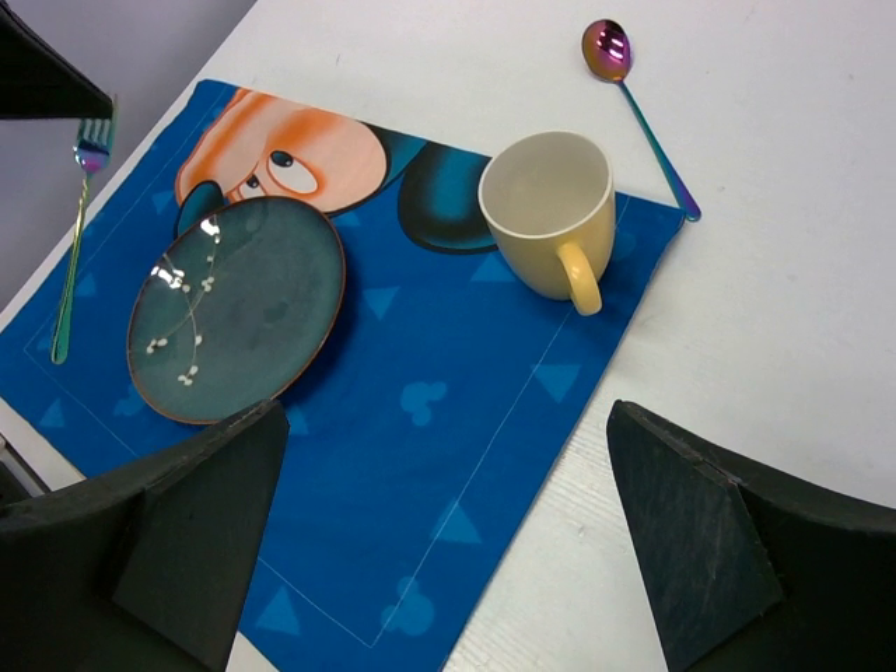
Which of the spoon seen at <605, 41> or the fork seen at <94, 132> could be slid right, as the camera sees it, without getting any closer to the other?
The spoon.
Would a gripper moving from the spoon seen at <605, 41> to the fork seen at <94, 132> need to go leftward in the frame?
Yes.
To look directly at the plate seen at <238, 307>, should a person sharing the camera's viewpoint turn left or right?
Left.
